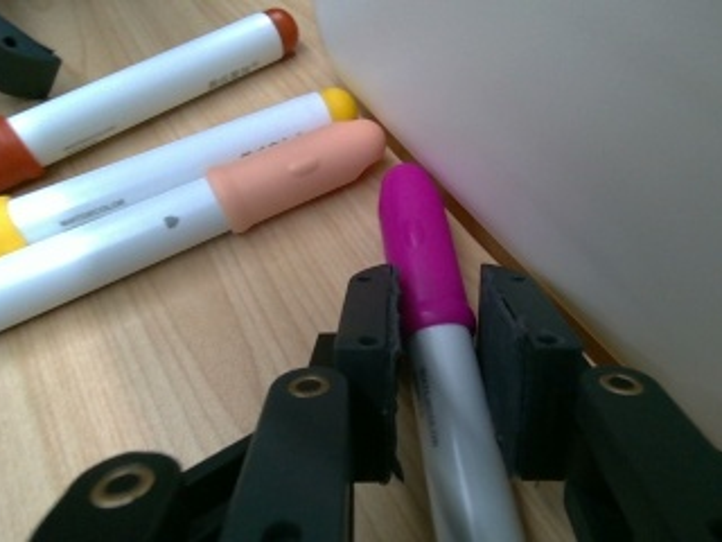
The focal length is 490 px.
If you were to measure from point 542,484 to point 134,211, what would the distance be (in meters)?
0.11

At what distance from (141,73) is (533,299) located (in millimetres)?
130

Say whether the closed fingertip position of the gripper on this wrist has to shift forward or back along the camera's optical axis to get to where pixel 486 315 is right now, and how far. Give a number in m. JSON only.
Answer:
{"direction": "back", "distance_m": 0.024}

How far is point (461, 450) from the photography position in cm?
7.6

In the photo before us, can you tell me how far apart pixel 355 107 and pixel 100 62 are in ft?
0.33

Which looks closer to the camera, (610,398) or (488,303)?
(610,398)

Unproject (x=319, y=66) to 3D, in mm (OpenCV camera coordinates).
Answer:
(-14, -70, 168)

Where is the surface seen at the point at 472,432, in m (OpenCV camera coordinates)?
(0.018, 0.026, 0.078)

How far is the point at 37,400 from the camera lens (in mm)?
110

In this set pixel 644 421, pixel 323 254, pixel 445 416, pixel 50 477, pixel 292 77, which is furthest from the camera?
pixel 292 77

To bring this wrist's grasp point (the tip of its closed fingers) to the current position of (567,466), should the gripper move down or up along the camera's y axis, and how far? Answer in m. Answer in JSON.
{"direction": "down", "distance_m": 0.021}

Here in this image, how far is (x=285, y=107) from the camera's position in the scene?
0.445 feet

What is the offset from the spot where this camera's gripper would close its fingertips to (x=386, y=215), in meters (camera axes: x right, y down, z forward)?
(-0.011, -0.021, 0.001)

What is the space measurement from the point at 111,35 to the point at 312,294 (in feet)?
0.45

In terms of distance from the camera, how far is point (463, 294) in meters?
0.09

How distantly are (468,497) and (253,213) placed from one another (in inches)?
3.18

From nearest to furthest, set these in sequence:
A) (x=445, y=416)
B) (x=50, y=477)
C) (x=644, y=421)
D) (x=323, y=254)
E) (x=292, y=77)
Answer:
(x=644, y=421) → (x=445, y=416) → (x=50, y=477) → (x=323, y=254) → (x=292, y=77)

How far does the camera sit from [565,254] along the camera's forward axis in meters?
0.09

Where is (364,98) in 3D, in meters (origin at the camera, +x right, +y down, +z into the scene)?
(0.001, -0.047, 0.135)

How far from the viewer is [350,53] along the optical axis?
0.419 feet

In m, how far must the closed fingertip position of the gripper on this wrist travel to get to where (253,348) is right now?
0.04

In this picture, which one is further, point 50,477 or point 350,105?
point 350,105

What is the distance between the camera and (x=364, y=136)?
127 millimetres

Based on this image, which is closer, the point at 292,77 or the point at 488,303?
the point at 488,303

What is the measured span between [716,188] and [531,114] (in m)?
0.03

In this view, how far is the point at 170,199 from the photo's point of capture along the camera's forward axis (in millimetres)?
119

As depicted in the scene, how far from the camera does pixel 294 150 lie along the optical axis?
0.410 ft
